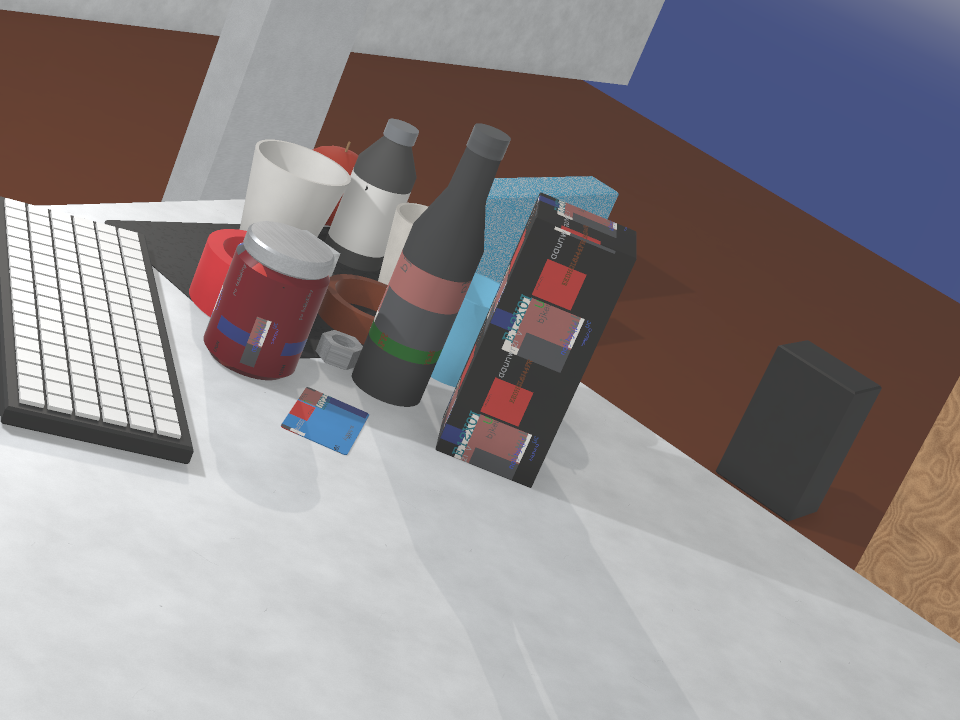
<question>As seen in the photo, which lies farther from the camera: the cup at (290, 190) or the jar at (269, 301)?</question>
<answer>the cup</answer>
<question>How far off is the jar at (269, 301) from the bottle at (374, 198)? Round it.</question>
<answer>1 foot</answer>
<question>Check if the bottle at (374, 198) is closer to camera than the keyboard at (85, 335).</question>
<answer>no</answer>
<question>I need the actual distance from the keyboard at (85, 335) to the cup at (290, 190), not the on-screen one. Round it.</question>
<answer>1 foot</answer>
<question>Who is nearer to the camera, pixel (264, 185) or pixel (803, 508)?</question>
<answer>pixel (264, 185)</answer>
